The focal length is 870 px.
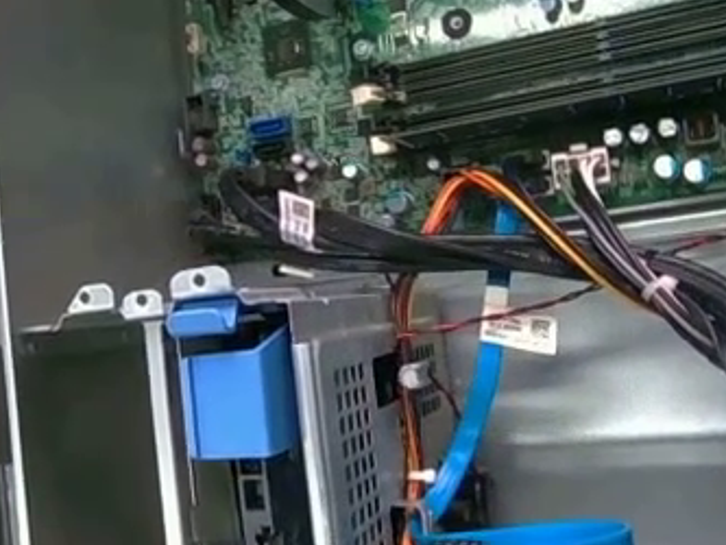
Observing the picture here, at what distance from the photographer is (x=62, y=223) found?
0.263 metres

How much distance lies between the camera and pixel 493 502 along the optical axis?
35.0 cm

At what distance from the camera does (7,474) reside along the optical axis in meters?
0.224

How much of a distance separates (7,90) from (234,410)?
4.50 inches

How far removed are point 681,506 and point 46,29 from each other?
27.8cm

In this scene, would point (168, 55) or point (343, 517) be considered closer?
point (343, 517)

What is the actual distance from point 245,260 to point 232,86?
0.075 m

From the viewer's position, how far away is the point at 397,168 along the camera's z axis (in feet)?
1.127

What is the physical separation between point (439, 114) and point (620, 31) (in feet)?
0.228

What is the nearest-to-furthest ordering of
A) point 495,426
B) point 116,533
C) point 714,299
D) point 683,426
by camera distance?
1. point 714,299
2. point 116,533
3. point 683,426
4. point 495,426

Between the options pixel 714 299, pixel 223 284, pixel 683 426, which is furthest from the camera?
pixel 683 426

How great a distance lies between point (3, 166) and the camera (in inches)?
9.09

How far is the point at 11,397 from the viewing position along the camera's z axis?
224 mm

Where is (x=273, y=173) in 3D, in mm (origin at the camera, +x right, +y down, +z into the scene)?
(-36, -39, 341)

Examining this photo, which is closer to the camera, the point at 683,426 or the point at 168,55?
the point at 683,426

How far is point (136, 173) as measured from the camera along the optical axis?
1.047 ft

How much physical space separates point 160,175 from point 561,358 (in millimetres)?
172

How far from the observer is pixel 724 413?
0.322 metres

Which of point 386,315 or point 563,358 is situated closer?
point 386,315

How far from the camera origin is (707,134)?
0.988 ft

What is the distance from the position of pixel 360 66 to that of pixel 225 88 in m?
0.062

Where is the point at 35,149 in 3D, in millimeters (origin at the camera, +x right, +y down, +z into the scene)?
(-98, -37, 252)

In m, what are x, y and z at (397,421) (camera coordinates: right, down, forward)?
(0.011, 0.048, 0.281)
